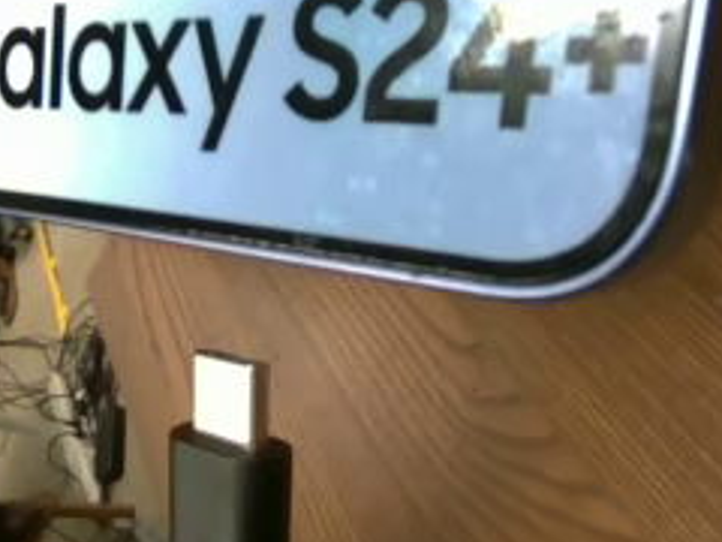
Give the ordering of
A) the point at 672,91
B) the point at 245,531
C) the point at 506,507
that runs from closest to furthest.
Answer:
1. the point at 672,91
2. the point at 245,531
3. the point at 506,507

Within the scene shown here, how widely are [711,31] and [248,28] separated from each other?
3.2 cm

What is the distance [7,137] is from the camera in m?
0.09

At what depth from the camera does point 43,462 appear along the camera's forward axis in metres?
2.42

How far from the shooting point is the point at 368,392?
1.760ft

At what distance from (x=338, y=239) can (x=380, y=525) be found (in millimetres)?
447

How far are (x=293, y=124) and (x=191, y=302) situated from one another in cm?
66.4

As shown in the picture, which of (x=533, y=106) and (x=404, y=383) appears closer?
(x=533, y=106)

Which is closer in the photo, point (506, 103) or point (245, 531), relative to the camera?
point (506, 103)

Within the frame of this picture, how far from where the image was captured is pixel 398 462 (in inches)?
19.71

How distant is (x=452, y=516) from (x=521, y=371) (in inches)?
2.97

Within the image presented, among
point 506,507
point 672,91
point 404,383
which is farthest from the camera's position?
point 404,383

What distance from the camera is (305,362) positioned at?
590 millimetres

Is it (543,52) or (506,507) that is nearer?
(543,52)

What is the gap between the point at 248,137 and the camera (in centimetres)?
7.3

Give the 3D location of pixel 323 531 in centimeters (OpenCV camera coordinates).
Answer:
(-2.2, 14.3, 53.0)

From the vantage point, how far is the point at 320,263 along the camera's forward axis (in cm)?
7.0

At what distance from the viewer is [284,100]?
71 millimetres

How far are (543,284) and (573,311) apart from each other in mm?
395

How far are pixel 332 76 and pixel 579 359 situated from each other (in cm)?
38.3

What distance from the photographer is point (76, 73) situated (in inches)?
3.25

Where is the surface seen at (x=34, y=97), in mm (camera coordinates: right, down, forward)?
(-29, -15, 86)

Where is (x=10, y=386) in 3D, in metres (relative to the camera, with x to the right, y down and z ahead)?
(-1.028, 0.337, 2.746)
